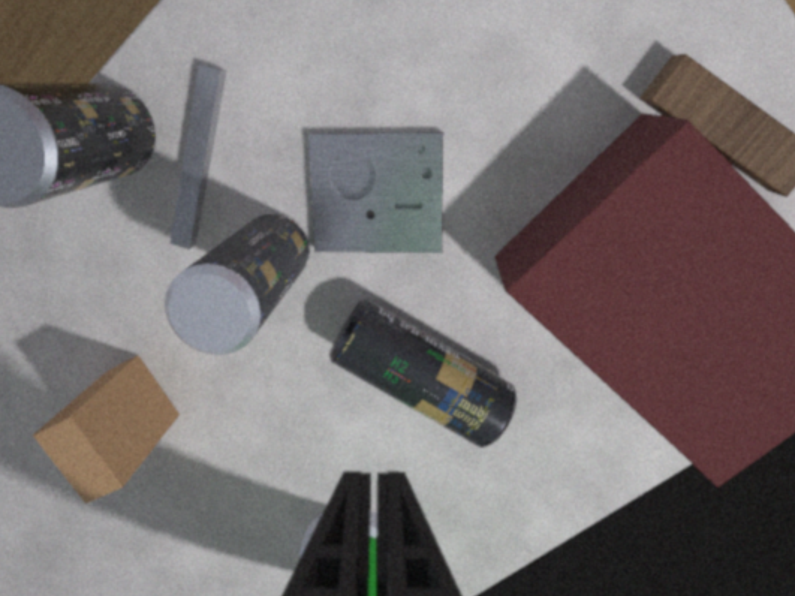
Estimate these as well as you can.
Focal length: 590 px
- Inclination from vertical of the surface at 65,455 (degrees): 90
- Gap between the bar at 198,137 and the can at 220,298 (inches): 1.3
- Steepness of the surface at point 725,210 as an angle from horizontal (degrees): 0
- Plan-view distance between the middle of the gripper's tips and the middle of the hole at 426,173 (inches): 0.2
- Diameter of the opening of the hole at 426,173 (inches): 0.3
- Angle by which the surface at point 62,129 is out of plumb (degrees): 0
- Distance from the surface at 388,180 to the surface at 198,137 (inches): 5.4
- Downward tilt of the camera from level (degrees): 69
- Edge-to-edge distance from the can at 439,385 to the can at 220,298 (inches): 1.9
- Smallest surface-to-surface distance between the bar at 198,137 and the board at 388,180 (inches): 2.6
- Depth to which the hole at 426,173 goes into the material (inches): 0.3
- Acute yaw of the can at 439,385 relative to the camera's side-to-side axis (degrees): 31
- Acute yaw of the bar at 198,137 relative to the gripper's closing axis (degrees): 76
